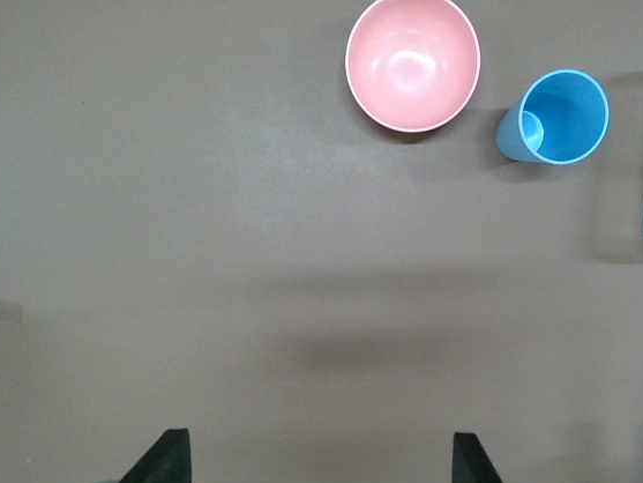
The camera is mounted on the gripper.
<question>How far forward is the bowl at x=412, y=60, measured from the fingertips along where the gripper points?</question>
<answer>Approximately 0.345 m.</answer>
<question>From the wrist camera, does the bowl at x=412, y=60 show up left or right of the gripper?</question>
<answer>Right.</answer>
<question>Is moving up or moving down in the wrist cam view what aims the gripper at the bowl at x=412, y=60?</question>
<answer>Up.</answer>
